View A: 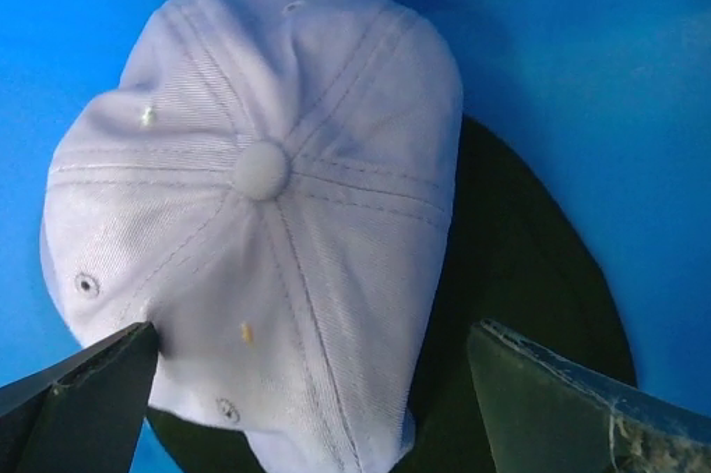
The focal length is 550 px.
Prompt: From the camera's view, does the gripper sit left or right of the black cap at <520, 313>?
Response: left

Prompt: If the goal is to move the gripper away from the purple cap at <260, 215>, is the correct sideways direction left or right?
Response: right

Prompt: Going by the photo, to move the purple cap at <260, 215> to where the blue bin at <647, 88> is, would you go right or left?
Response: right

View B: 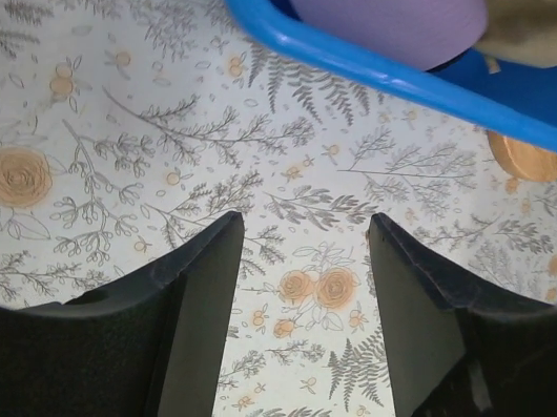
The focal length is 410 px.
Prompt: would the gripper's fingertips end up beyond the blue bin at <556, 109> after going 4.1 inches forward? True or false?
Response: False

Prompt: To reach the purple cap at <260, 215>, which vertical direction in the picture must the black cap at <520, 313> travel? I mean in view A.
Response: up

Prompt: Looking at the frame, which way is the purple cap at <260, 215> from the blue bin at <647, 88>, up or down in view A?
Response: down

